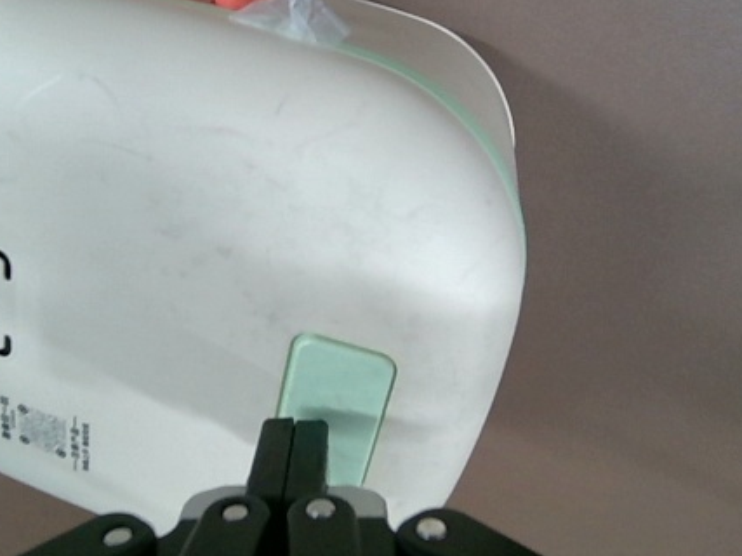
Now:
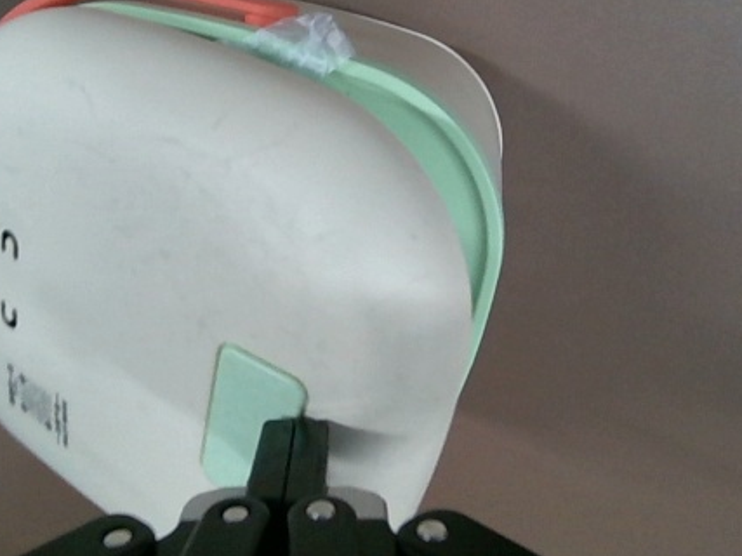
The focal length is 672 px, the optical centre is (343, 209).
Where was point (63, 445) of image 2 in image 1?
moved
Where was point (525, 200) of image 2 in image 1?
[537, 203]
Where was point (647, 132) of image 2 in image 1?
[675, 128]
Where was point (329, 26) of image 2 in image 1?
[313, 9]
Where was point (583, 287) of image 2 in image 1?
[599, 298]
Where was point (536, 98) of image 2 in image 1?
[550, 89]
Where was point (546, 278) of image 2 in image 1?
[559, 288]
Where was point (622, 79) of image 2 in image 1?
[649, 68]
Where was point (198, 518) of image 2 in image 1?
on the gripper
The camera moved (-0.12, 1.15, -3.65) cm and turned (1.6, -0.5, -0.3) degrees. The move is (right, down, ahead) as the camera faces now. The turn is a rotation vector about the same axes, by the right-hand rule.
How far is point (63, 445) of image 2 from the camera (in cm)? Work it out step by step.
Same point in image 1: it moved, so can't triangulate
Estimated depth ≈ 21.9 cm
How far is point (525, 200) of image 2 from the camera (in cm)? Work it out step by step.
Same point in image 1: (537, 203)
Lens distortion: small
Without the rotation = (537, 203) rotated by (-1.6, 0.5, 0.3) degrees = (543, 223)
Disparity in y = 223 - 200 = 23 px
Pixels from centre = 223 - 209 = 14 px
Depth = (focal length * move down - pixels from centre * move ahead) / disparity = (672 * 1.15 - 14 * (-3.65)) / 23 = (772.8 - (-51.1)) / 23 = 823.9 / 23 = 35.8 cm
